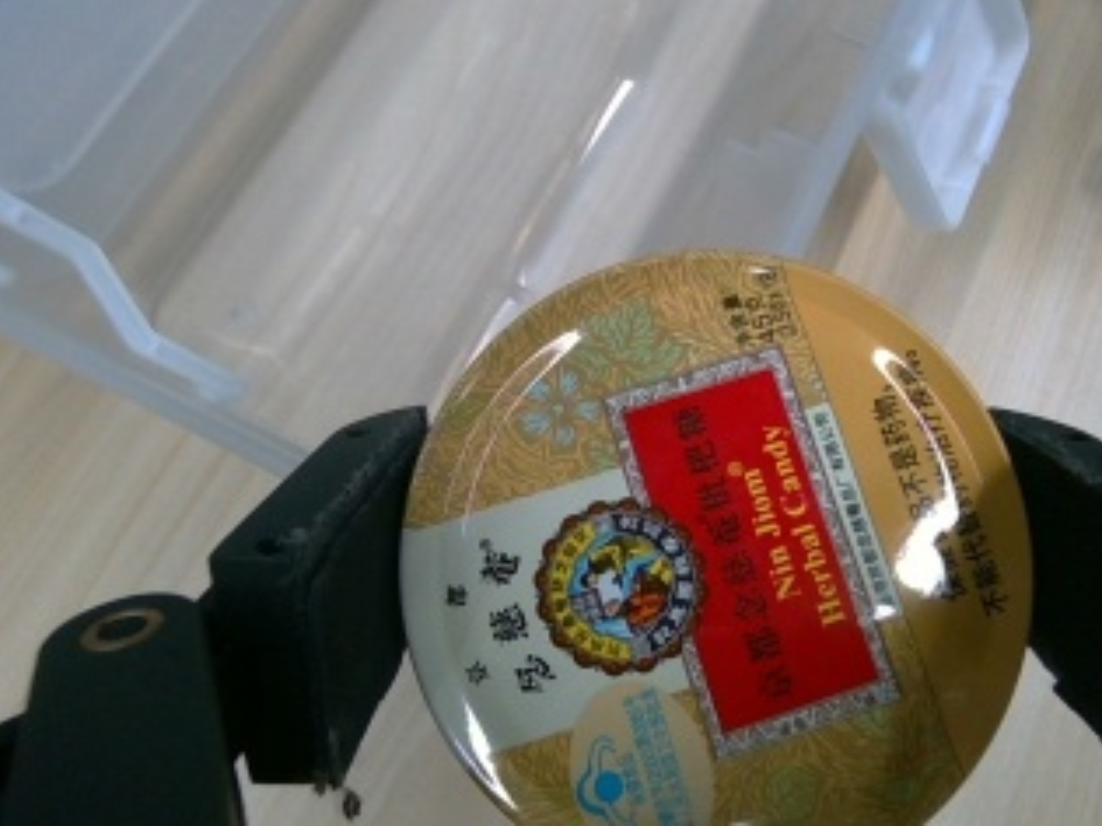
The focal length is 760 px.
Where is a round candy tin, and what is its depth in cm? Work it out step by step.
Pixel: (722, 572)
Endpoints: (407, 537), (1026, 537)
Apparent size = 1026 − 407 = 619 px
Actual size ≈ 6.6 cm
Distance = focal length × actual size ÷ apparent size = 760 × 6.6 ÷ 619 = 8.1 cm
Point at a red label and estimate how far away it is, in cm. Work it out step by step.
Pixel: (715, 446)
Endpoints: (700, 395), (800, 704)
Apparent size = √((800 − 700)² + (704 − 395)²) = 325 px
Actual size ≈ 3.3 cm
Distance = focal length × actual size ÷ apparent size = 760 × 3.3 ÷ 325 = 7.7 cm
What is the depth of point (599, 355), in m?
0.081
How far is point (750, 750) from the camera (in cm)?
7.7
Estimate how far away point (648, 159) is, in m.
0.263
